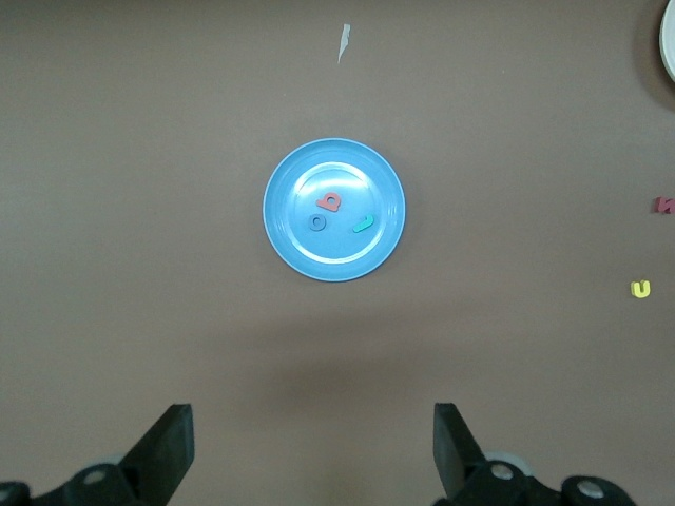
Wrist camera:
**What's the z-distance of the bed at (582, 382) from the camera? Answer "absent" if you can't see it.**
absent

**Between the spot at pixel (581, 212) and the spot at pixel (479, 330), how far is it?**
229 millimeters

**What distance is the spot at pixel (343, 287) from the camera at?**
603 millimeters

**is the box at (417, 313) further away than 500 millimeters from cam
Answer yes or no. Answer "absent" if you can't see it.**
absent

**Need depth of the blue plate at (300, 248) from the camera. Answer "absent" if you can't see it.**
590 millimeters

